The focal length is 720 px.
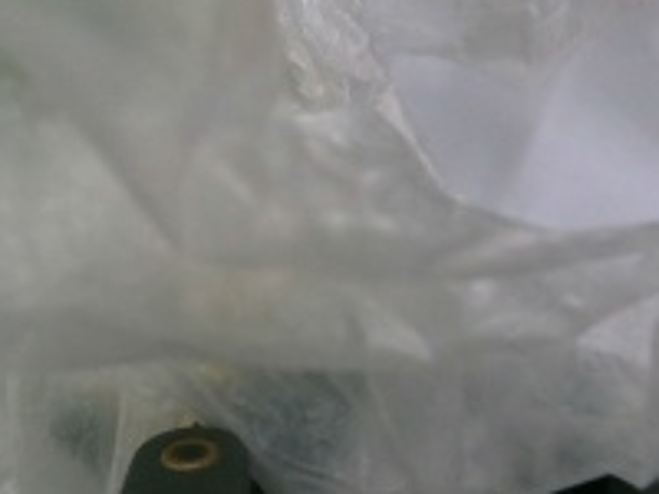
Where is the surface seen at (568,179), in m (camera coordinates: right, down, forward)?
(0.076, -0.021, 0.231)

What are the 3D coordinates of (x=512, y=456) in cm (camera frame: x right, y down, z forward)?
(1.9, 2.2, 7.5)

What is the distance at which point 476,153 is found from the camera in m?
0.225

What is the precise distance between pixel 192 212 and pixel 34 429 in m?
0.044

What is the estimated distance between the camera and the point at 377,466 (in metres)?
0.081

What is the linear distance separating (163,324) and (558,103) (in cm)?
18.2

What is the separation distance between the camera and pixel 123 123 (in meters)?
0.124

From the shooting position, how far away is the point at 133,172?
120mm

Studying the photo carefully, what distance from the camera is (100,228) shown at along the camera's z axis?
117 mm

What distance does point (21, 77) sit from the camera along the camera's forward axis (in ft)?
0.413

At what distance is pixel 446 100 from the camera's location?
0.230 meters

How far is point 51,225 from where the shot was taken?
118mm

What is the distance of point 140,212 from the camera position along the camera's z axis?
0.388 ft

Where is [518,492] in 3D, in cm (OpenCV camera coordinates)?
(2.0, 2.6, 7.3)

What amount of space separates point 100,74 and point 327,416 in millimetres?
78

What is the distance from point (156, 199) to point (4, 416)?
0.144 feet
